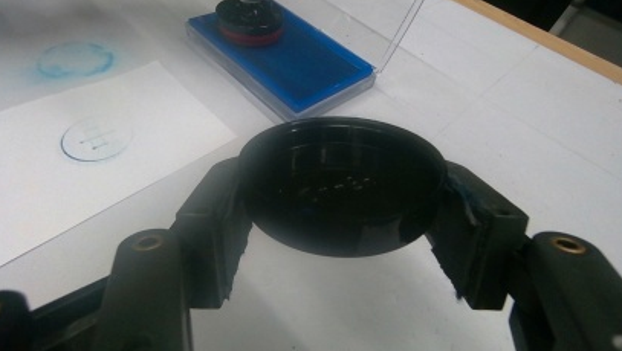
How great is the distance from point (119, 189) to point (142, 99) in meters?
0.075

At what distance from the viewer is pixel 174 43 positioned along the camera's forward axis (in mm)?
268

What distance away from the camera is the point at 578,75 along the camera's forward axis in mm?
330

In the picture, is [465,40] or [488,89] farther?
[465,40]

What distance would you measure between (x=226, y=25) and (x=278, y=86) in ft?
0.218

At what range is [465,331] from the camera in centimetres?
16.1

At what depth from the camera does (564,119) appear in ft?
0.923

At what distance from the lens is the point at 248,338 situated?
14.5cm

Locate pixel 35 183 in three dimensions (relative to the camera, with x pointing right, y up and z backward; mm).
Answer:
(-146, -4, -174)

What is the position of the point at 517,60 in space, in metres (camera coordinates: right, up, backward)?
(0.208, 0.117, -0.334)

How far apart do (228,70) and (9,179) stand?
0.149 m

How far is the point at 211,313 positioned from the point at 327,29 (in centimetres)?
27.0

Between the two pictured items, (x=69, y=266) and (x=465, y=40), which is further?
(x=465, y=40)

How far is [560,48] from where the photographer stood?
0.402m

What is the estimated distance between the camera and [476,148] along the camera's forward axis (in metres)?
0.243

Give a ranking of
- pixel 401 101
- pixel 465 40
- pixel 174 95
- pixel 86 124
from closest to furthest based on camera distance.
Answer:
pixel 86 124
pixel 174 95
pixel 401 101
pixel 465 40

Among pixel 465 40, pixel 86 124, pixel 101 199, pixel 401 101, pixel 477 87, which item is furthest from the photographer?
pixel 465 40

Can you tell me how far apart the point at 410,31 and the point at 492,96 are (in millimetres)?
110

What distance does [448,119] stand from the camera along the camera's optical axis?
0.849 ft

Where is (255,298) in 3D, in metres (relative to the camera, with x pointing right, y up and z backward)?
(-0.026, -0.058, -0.156)

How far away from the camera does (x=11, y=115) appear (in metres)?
0.199

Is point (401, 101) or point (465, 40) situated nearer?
point (401, 101)

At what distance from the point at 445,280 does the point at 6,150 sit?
0.252 meters
